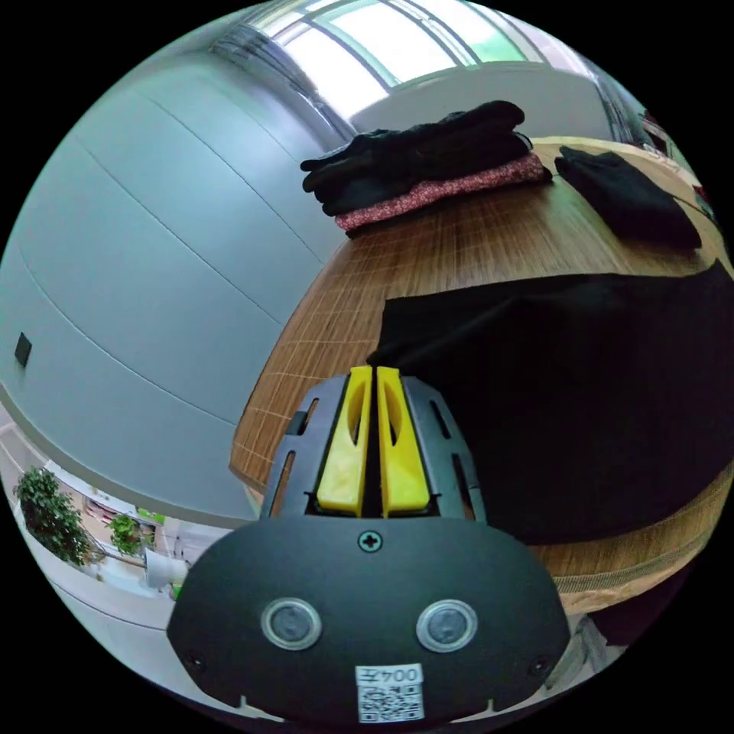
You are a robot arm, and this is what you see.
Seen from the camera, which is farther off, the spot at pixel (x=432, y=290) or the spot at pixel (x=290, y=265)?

the spot at pixel (x=290, y=265)

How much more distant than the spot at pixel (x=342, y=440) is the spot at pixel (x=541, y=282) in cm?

about 12.4 cm

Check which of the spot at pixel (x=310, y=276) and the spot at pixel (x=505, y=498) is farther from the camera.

the spot at pixel (x=310, y=276)

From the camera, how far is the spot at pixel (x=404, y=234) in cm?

about 46.5 cm

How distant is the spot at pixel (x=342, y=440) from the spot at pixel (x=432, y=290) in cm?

about 30.2 cm

